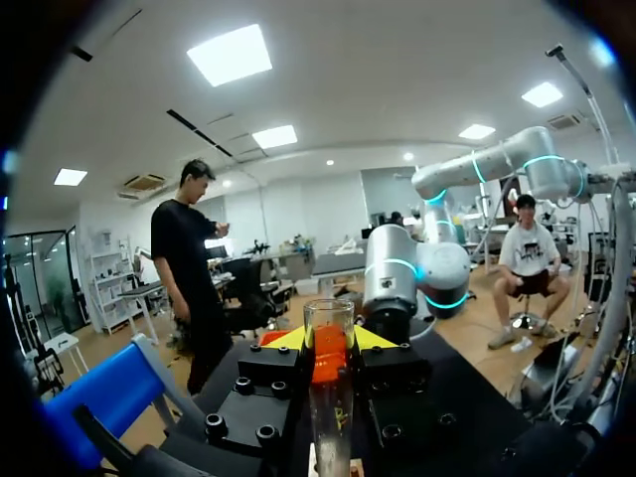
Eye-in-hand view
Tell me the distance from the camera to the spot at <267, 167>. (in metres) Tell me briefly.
3.88m from the camera.
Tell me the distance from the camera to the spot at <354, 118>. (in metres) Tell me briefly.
2.60m from the camera.
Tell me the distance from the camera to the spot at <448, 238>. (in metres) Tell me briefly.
0.47m from the camera.
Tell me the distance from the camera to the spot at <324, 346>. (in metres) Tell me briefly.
0.10m from the camera.
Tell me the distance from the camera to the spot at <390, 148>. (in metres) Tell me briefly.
3.70m from the camera.
